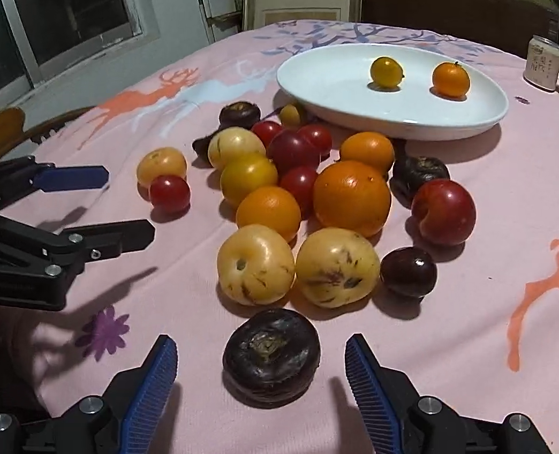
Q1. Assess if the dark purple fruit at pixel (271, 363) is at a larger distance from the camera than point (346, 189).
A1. No

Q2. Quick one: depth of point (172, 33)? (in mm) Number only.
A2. 1336

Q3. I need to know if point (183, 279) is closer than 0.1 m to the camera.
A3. No

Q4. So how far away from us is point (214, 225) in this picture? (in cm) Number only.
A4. 22

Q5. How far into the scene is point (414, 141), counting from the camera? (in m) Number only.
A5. 0.27

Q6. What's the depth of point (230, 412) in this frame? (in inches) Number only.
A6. 5

